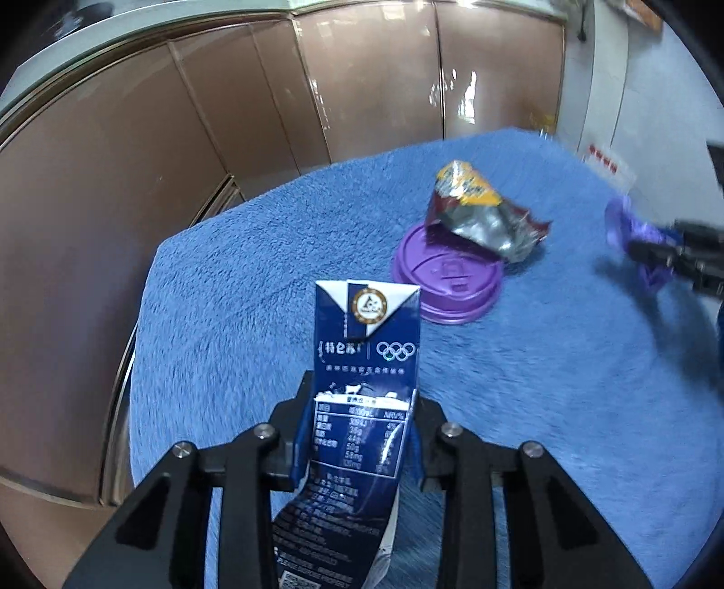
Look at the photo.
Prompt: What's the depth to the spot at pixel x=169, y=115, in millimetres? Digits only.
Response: 269

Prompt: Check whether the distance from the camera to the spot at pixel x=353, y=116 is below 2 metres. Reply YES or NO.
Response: YES.

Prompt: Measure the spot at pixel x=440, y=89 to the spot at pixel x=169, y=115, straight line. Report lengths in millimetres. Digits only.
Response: 832

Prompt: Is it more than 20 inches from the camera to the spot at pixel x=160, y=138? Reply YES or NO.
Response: NO.

